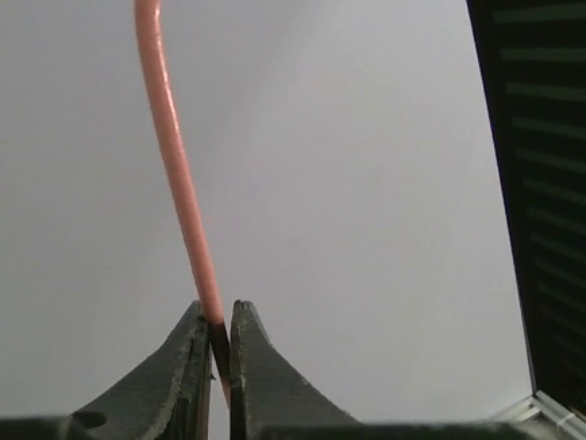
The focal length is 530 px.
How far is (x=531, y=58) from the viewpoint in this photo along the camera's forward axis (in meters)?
1.833

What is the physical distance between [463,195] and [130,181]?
431 millimetres

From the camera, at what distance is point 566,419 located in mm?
834

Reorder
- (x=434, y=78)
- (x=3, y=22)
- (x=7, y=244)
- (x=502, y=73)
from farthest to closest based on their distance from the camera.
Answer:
(x=502, y=73) → (x=434, y=78) → (x=7, y=244) → (x=3, y=22)

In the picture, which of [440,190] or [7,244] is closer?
[7,244]

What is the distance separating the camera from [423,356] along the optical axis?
30.62 inches

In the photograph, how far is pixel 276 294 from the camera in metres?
0.659

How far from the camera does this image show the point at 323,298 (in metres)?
0.686

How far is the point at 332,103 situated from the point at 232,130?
121mm

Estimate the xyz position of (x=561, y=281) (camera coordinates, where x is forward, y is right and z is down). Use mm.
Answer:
(2389, 1173, 270)

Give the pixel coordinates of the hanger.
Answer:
(168, 122)

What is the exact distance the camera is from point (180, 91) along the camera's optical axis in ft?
1.789

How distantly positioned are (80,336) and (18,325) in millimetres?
68

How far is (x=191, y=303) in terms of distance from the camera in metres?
0.626

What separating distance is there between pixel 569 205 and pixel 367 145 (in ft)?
5.572

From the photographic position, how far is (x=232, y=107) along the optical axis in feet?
1.874

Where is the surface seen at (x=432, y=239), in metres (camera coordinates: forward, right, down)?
(0.720, 0.186, 0.026)

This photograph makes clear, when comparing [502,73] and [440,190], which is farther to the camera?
[502,73]
